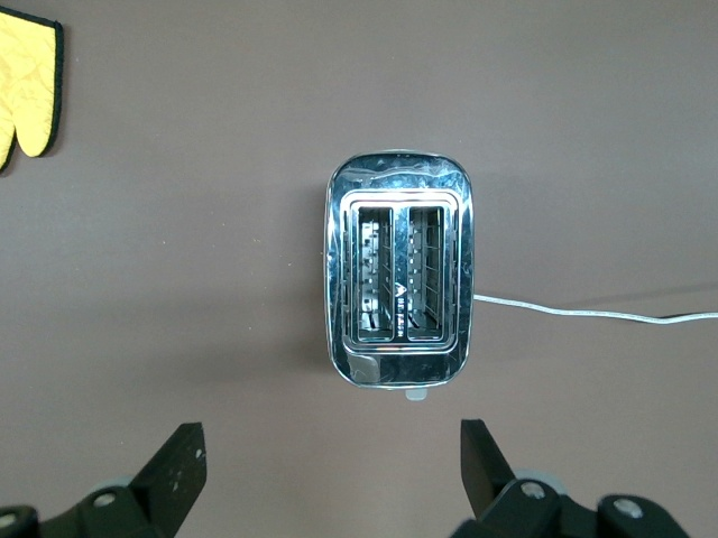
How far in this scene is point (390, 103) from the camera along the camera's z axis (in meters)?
0.61

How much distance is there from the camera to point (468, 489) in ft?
0.48

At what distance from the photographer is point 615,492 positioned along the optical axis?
669 millimetres

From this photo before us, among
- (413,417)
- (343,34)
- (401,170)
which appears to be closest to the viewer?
(401,170)

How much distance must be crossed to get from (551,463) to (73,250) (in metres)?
0.78

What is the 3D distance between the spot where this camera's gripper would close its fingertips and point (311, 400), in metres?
0.51

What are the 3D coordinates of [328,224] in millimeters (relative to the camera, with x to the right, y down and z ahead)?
(-34, -47, 448)

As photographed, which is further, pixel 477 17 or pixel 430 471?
pixel 430 471

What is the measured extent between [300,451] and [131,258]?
0.38m

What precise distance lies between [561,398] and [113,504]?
673 millimetres

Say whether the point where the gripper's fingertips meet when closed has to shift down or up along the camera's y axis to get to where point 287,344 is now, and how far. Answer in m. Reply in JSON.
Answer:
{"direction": "down", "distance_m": 0.049}

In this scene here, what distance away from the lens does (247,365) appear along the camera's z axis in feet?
2.10

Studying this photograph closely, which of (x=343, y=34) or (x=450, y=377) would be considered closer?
(x=450, y=377)

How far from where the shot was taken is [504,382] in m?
0.65

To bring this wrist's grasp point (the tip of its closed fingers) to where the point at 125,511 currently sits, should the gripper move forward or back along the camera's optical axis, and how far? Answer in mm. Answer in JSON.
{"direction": "back", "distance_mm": 64}

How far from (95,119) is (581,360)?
0.79 m

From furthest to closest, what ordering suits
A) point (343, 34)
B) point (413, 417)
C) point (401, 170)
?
1. point (413, 417)
2. point (343, 34)
3. point (401, 170)

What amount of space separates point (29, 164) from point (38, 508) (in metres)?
0.51

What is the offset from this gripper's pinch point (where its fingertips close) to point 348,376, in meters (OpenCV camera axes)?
(-0.003, 0.052, 0.296)

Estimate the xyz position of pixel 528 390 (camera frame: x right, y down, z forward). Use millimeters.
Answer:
(252, 181, 651)

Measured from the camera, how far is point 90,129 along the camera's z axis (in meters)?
0.61

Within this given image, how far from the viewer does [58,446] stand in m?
0.64

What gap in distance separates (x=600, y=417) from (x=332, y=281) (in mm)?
494

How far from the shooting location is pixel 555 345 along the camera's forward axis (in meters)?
0.65

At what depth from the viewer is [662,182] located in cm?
62.7

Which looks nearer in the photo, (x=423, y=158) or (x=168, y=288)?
(x=423, y=158)

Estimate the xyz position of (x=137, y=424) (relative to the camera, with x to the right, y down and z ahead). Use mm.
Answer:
(-335, 230, 643)
